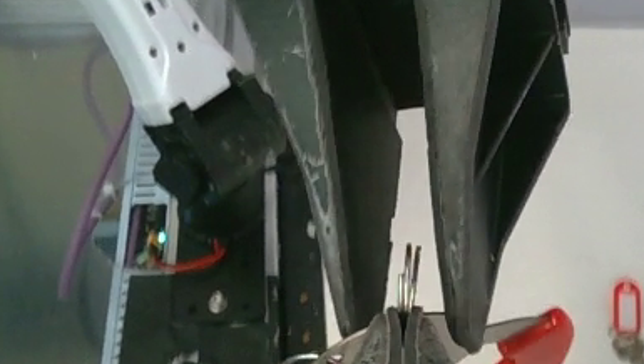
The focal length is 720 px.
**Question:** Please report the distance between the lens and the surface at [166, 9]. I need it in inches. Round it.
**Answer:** The camera is 19 in from the surface at [166, 9].

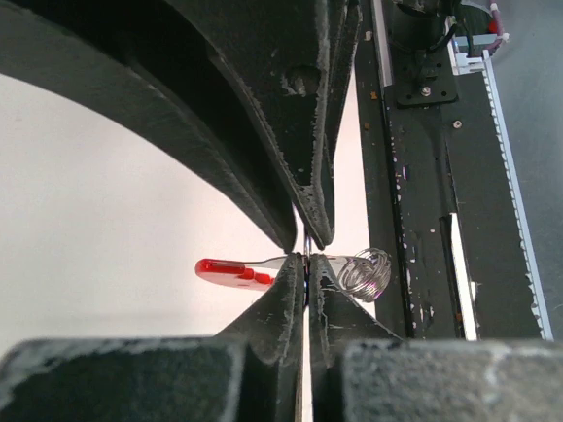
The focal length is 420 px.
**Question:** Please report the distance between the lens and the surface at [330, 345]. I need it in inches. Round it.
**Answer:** The camera is 3 in from the surface at [330, 345].

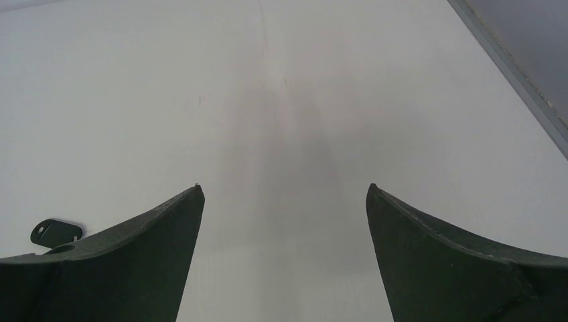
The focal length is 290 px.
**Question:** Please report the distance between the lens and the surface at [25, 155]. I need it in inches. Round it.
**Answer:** The camera is 11 in from the surface at [25, 155].

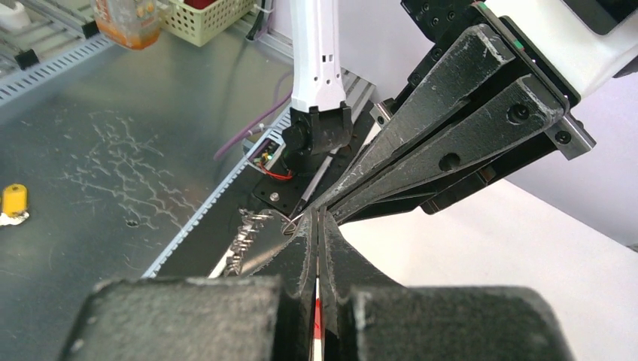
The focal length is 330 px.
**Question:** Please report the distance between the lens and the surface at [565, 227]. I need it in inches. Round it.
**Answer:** The camera is 27 in from the surface at [565, 227].

